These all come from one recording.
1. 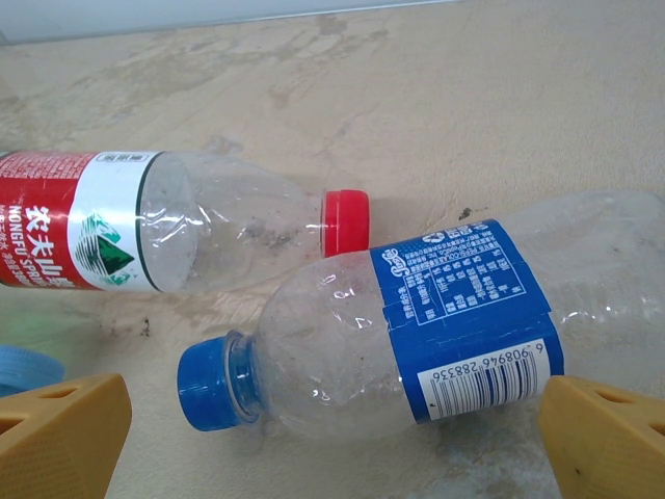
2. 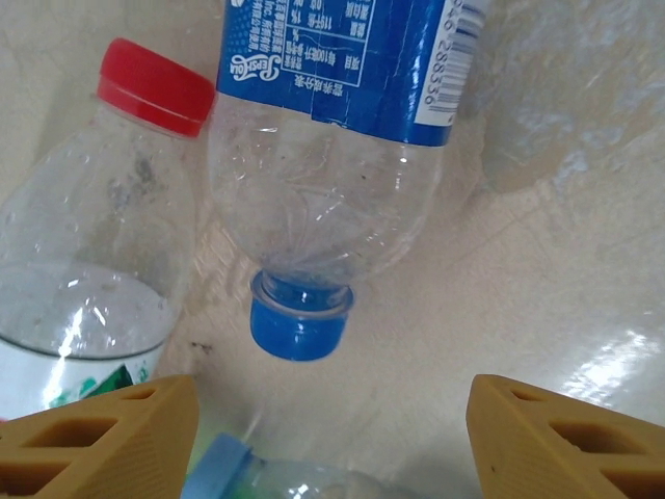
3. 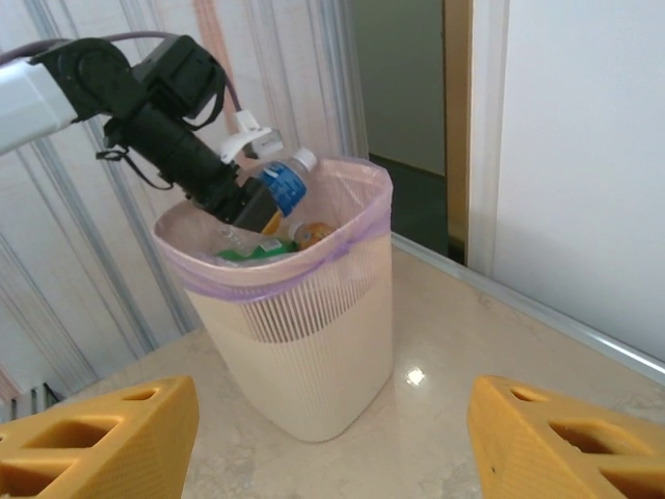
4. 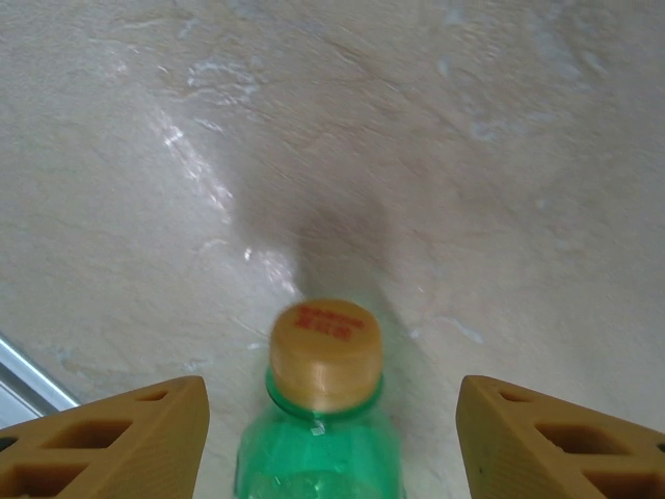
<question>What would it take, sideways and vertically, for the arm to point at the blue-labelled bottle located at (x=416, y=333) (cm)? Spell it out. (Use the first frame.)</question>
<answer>Right: two centimetres, up: zero centimetres</answer>
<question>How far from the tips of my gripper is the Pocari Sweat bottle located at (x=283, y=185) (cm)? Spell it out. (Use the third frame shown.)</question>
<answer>Forty-four centimetres</answer>
